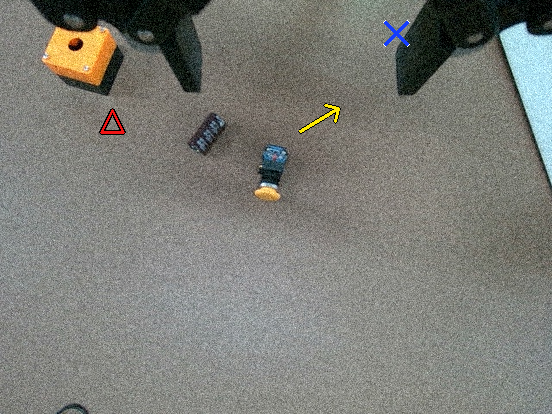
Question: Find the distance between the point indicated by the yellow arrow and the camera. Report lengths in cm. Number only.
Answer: 55.4

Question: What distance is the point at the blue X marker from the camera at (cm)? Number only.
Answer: 58.9

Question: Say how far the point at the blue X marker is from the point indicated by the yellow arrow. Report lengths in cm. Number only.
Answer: 18.6

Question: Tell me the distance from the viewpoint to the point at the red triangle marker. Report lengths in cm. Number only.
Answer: 52.4

